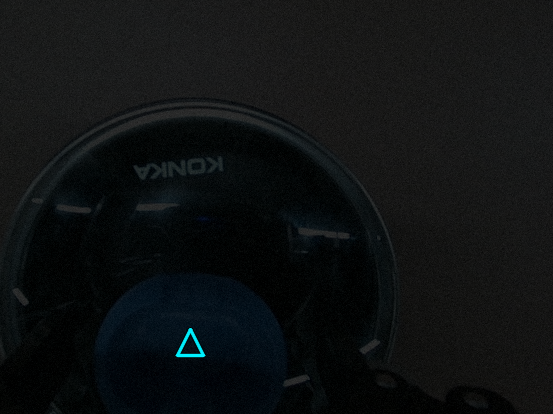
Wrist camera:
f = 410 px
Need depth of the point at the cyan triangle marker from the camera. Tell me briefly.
That's 13.0cm.

